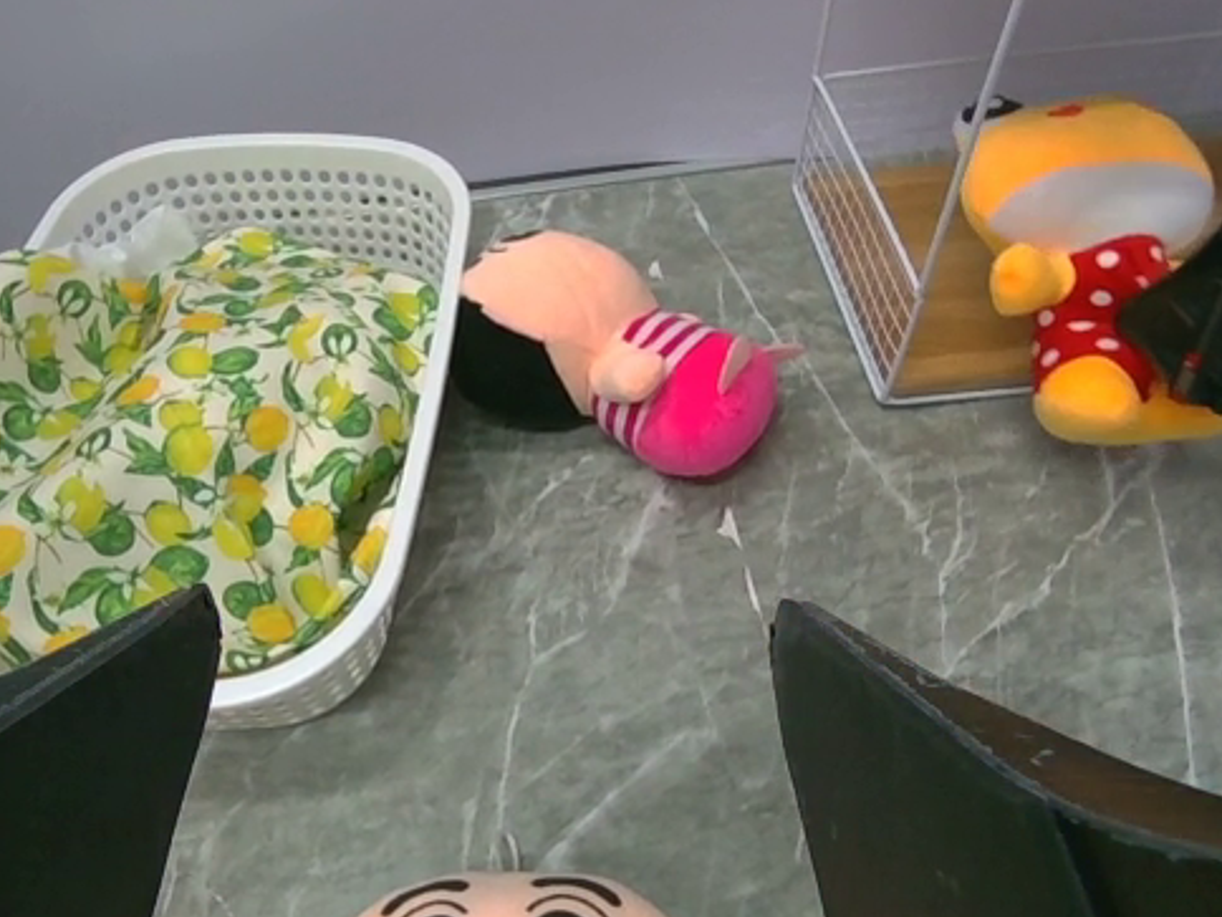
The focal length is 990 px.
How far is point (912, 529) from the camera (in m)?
0.498
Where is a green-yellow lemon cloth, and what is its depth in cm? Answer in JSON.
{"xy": [94, 445], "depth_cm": 43.4}
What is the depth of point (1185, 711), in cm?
43.5
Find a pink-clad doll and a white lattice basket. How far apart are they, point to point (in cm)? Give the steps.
Pink-clad doll: pixel (566, 337), depth ≈ 48.3 cm
White lattice basket: pixel (379, 203), depth ≈ 58.6 cm
Gap in the image plane ≈ 14.4 cm
Depth gap = 58.6 − 48.3 = 10.3 cm
Straight-line distance = √(gap in the image plane² + depth gap²) = √(14.4² + 10.3²) = 17.7 cm
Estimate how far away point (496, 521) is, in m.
0.516
